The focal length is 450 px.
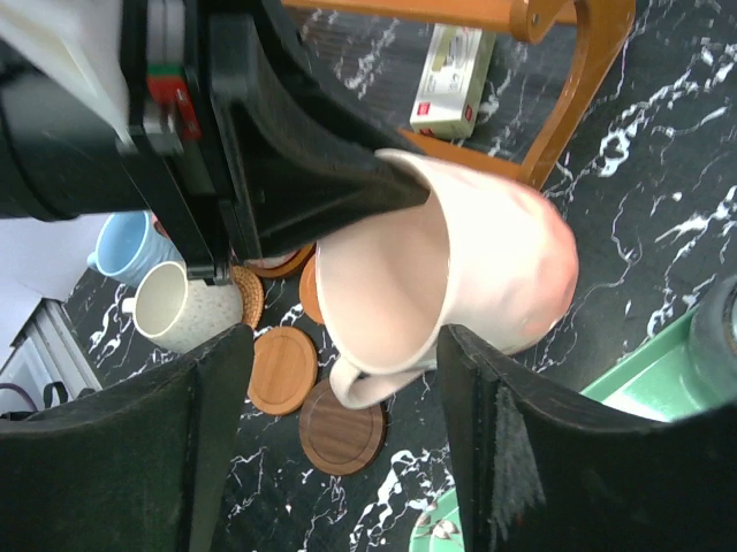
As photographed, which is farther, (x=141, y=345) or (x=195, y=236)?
(x=141, y=345)

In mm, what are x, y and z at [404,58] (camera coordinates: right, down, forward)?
(41, -255, 517)

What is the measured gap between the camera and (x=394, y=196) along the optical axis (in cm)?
18.7

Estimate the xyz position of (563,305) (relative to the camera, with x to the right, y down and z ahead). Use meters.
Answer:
(0.083, 0.011, 0.194)

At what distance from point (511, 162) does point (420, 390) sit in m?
0.213

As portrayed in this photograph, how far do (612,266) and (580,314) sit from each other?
4.5 centimetres

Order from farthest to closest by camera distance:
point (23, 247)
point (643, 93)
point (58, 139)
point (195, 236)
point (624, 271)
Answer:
1. point (23, 247)
2. point (643, 93)
3. point (624, 271)
4. point (195, 236)
5. point (58, 139)

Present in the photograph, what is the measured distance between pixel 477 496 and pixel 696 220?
334 mm

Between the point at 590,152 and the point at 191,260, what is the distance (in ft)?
1.160

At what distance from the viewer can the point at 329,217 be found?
19.4 cm

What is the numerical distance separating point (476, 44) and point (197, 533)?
441 mm

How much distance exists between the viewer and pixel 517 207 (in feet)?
0.562

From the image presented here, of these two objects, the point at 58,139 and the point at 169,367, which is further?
the point at 58,139

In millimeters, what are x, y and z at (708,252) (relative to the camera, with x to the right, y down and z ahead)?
(247, -20, 325)

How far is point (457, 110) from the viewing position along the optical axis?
0.410 meters

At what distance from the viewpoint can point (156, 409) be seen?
77 millimetres

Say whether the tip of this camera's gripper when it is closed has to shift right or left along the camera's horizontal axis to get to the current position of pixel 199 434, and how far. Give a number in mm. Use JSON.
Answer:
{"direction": "left", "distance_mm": 29}

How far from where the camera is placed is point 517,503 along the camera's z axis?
0.077 meters

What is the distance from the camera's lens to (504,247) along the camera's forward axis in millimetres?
159

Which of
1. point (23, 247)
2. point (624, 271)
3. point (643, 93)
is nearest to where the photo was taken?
point (624, 271)

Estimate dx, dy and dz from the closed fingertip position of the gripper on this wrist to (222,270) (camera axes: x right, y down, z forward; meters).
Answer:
(-0.048, -0.020, 0.024)

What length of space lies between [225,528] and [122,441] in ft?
1.475

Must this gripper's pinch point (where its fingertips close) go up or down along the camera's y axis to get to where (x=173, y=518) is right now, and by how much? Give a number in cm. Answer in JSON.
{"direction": "down", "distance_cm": 2.8}

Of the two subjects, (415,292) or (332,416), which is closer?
(415,292)

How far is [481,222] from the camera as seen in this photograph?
0.155m

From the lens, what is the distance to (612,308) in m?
0.344

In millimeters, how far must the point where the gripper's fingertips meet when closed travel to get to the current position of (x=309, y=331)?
324
